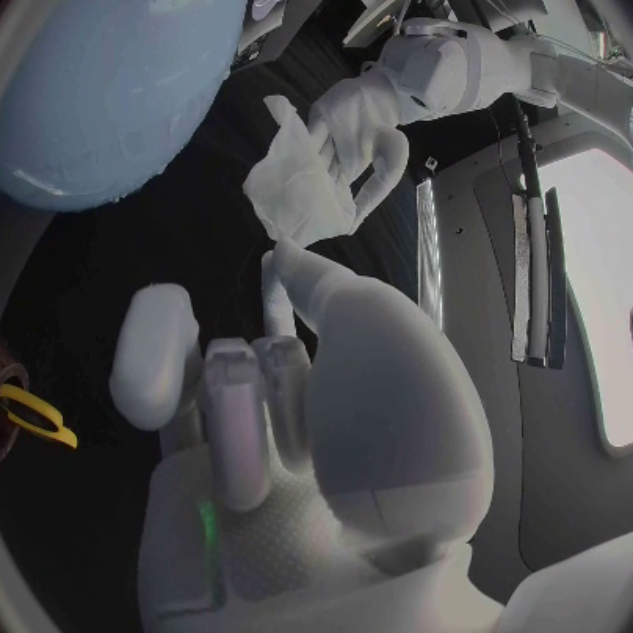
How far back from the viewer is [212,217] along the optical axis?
598mm

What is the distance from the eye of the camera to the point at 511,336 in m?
1.045

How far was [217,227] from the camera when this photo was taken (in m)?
0.606

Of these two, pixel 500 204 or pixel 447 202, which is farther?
pixel 447 202

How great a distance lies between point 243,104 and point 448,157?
2.731 m

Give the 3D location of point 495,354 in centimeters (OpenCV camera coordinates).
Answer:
(119.5, 20.3, 108.9)

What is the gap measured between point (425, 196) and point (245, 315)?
2682 mm

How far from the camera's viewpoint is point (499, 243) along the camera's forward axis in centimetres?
136.1

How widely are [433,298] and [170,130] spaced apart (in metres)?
1.930

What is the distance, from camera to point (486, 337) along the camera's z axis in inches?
46.76

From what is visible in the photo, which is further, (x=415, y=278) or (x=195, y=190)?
(x=415, y=278)

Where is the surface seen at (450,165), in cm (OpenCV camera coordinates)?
(181.8, -166.5, 224.5)

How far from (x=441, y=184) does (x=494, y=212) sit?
0.934m

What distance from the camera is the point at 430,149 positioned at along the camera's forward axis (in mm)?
2209

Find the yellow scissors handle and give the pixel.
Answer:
(30,415)

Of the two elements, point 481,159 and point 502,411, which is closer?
point 502,411

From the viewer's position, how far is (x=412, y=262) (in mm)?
1860

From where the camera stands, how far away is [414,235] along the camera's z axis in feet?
6.689
